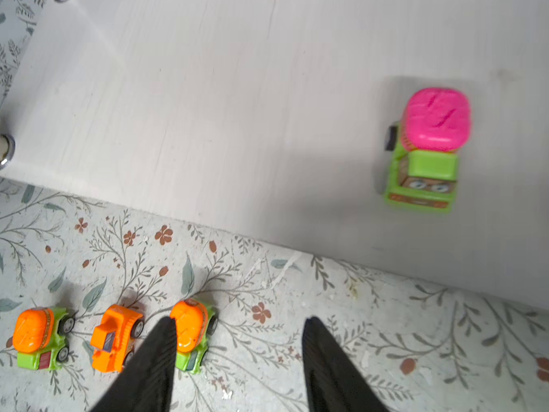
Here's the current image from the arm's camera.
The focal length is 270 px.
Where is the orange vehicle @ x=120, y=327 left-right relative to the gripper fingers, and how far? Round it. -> That's 9 cm to the left.
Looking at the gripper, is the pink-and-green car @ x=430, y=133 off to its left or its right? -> Hmm, right.
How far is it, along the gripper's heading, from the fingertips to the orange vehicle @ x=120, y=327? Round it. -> The orange vehicle @ x=120, y=327: 8 cm.
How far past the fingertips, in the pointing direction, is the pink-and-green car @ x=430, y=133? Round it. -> 5 cm.
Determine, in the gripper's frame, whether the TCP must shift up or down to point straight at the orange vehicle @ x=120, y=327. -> In the end effector's frame, the vertical direction toward the orange vehicle @ x=120, y=327 is down.
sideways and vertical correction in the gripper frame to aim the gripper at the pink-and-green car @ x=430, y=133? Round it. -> Move the gripper 9 cm to the right and 5 cm up.
